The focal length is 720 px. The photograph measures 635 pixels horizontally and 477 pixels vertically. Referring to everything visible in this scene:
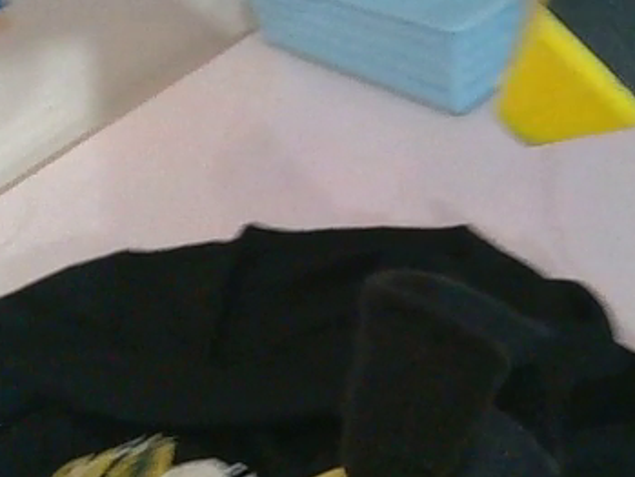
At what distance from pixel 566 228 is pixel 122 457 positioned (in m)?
0.303

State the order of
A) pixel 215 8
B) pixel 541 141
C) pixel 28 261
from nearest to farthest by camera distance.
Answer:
1. pixel 541 141
2. pixel 28 261
3. pixel 215 8

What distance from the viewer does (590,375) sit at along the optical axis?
0.363 metres

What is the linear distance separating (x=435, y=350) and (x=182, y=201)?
509 millimetres

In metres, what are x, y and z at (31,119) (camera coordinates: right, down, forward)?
(-0.251, -0.105, 0.647)

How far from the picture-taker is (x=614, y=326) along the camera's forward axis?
1.247 feet

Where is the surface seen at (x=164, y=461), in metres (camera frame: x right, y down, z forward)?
(-0.073, 0.108, 0.350)

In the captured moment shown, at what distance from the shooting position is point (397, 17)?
554 millimetres

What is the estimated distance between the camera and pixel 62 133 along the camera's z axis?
2.210 feet

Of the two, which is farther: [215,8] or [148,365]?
[215,8]

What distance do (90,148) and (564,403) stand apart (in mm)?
478

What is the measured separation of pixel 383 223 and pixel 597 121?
0.343m

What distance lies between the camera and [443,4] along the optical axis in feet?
2.375

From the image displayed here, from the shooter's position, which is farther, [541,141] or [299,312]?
[299,312]

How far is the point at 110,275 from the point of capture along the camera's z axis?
501 mm

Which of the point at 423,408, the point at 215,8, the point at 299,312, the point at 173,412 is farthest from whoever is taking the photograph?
the point at 215,8

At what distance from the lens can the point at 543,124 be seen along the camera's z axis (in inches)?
6.81

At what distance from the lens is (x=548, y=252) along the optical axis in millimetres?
451

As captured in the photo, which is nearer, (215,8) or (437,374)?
(437,374)

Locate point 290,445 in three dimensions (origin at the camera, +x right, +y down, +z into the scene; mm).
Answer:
(-13, 103, 358)

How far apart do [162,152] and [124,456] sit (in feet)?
1.065

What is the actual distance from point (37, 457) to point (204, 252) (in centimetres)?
17.7

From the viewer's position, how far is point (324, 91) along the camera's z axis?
651 mm
